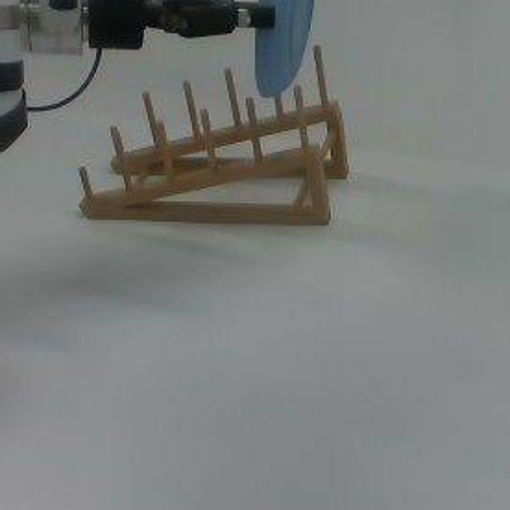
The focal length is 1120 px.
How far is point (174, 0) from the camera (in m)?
1.056
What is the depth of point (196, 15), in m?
1.027
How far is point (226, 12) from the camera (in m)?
1.054
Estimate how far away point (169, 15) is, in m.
1.034
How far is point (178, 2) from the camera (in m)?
1.060
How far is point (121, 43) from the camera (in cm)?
105.5
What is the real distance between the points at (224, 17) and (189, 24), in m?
0.044
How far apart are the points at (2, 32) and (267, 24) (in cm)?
26.5
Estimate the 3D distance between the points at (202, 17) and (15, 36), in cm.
17.2
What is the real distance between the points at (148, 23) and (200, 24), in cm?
4.8
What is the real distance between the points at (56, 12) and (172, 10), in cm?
10.6
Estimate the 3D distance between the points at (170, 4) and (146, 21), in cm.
2.8
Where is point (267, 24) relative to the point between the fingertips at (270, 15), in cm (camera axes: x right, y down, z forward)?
-0.3, 1.0, -0.7
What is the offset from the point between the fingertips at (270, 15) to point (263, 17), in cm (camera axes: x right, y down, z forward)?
-0.7, 0.5, -1.7
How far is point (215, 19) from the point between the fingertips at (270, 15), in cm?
5.4
